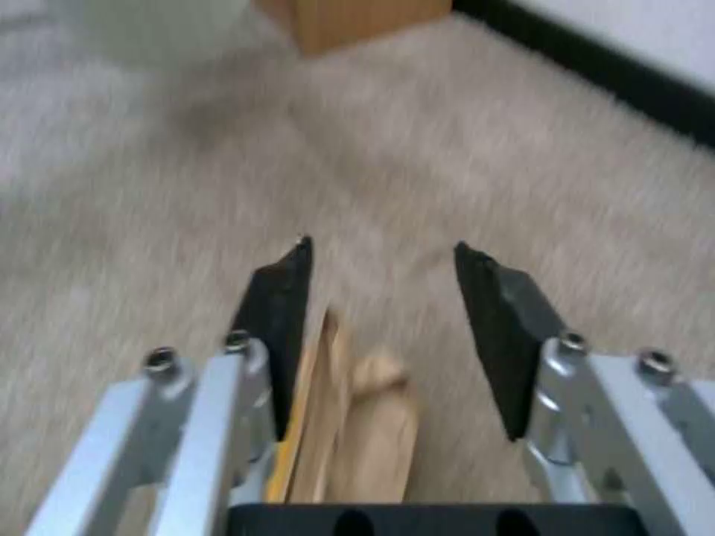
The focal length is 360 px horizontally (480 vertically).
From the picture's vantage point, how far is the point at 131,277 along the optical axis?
0.958 feet

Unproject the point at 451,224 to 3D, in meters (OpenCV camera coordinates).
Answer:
(0.088, -0.033, 0.339)

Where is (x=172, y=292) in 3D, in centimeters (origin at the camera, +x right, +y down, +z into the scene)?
(-14.7, 1.2, 28.6)

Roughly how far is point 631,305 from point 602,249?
0.165 ft

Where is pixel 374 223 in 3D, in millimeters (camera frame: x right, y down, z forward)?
(15, -33, 335)

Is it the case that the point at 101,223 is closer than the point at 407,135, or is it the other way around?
the point at 101,223

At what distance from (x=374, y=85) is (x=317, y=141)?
12.4 cm

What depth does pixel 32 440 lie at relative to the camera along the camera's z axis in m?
0.221

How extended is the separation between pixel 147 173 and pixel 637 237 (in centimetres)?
47.8

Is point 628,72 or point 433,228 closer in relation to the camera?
point 433,228

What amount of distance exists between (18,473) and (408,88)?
1.507ft

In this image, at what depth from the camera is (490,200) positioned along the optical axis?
1.179 ft

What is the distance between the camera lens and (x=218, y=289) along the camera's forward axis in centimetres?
28.8

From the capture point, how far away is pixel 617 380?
69 millimetres

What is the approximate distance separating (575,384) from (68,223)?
1.294ft

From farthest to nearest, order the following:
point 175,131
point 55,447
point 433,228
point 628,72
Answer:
point 628,72
point 175,131
point 433,228
point 55,447

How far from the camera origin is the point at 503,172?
1.264 ft

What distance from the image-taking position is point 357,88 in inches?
18.50

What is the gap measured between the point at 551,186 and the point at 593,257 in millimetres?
80

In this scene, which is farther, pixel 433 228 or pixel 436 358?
pixel 433 228

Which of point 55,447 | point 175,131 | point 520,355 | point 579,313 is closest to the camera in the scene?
point 520,355

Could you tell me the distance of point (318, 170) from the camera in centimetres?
37.6

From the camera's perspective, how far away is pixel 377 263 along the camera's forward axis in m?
0.309
